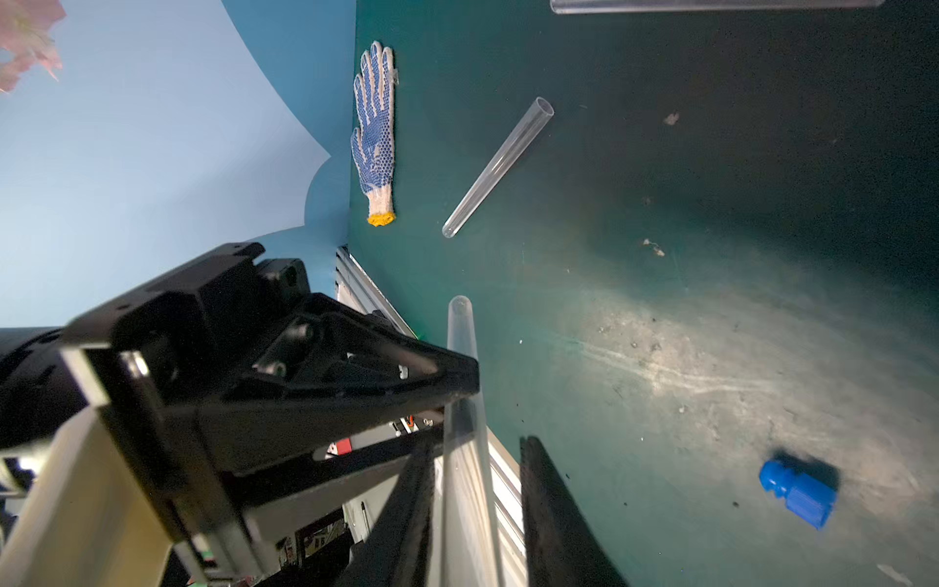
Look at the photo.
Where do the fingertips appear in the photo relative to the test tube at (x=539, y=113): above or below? below
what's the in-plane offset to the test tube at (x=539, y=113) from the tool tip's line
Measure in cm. 4.6 cm right / 7.9 cm up
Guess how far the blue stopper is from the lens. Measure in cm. 12.7 cm
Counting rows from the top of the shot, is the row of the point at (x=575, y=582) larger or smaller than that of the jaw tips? larger
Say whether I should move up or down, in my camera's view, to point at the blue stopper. down
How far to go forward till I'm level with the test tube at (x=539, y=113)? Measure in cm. 18.8 cm
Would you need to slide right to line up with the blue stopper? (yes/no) yes
